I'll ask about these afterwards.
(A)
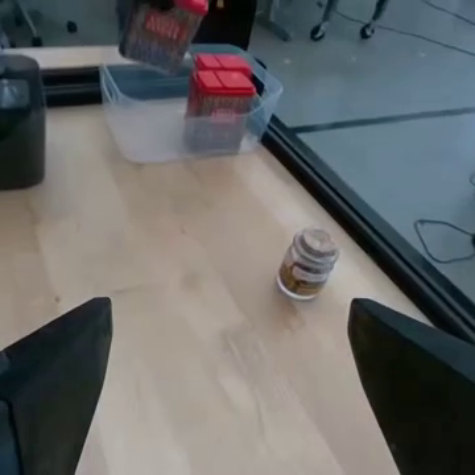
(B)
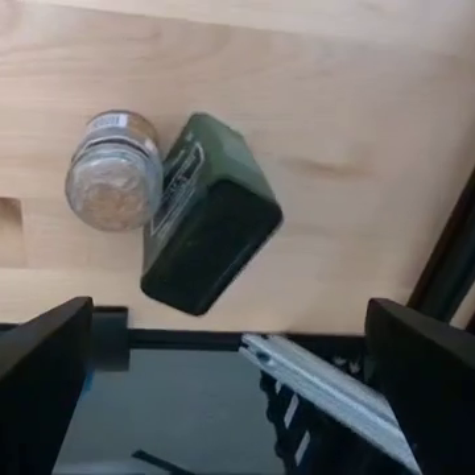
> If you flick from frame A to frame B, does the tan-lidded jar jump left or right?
Left.
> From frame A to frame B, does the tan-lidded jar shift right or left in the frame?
Left.
